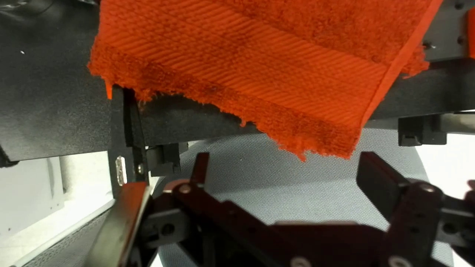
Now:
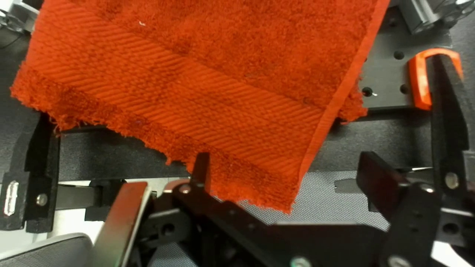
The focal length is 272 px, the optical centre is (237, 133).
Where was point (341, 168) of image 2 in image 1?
[395, 117]
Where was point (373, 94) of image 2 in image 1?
[432, 46]
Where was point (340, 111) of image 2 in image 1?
[404, 66]
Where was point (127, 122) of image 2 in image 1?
[204, 90]
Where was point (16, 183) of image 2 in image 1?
[122, 158]
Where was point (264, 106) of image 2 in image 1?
[334, 66]
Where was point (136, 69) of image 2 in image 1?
[209, 36]
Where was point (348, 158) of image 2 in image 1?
[401, 107]
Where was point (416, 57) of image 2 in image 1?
out of view
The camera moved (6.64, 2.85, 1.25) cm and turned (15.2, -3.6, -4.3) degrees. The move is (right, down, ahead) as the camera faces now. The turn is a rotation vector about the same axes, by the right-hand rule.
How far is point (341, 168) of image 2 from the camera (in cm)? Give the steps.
Same point in image 1: (395, 117)
Lens distortion: small
Corrected for the turn = (395, 117) rotated by (-15.2, 3.6, 4.3) degrees = (421, 204)
Shift in x = 421 - 341 = 80 px
Pixels from centre = 421 - 237 = 184 px
Depth = (focal length * move right - pixels from centre * move ahead) / shift = (272 * 6.64 - 184 * 1.25) / 80 = (1806.08 - 230) / 80 = 1576.08 / 80 = 19.7 cm
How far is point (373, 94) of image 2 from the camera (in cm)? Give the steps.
Same point in image 1: (432, 46)
Lens distortion: small
Corrected for the turn = (432, 46) rotated by (-15.2, 3.6, 4.3) degrees = (454, 134)
Shift in x = 454 - 373 = 81 px
Pixels from centre = 454 - 237 = 217 px
Depth = (focal length * move right - pixels from centre * move ahead) / shift = (272 * 6.64 - 217 * 1.25) / 81 = (1806.08 - 271.25) / 81 = 1534.83 / 81 = 18.9 cm
